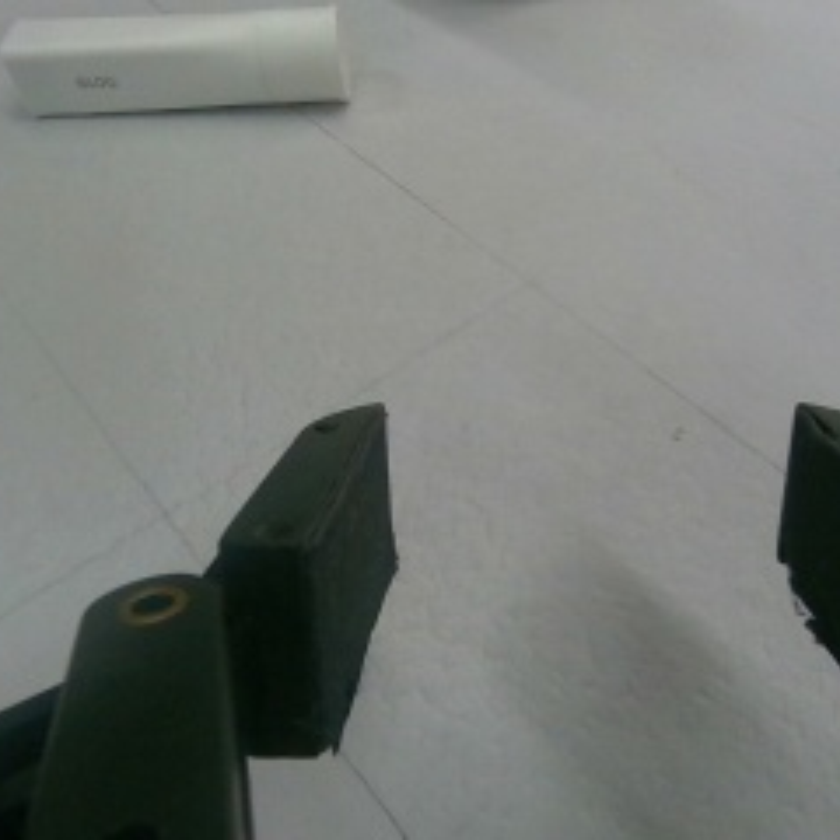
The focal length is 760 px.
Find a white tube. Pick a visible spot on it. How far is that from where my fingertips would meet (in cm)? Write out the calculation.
Where the fingertips would meet: pixel (580, 463), depth ≈ 11.2 cm
White tube: pixel (92, 64), depth ≈ 20.1 cm
Forward = object depth − fingertip depth = 20.1 − 11.2 = 8.9 cm
Right of the fingertips ≈ -12.3 cm
Down from the fingertips ≈ -10.1 cm
Distance = √(forward² + right² + down²) = √(8.9² + (-12.3)² + (-10.1)²) = 18.2 cm
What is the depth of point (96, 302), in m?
0.171
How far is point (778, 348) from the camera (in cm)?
17.0
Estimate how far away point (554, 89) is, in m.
0.231
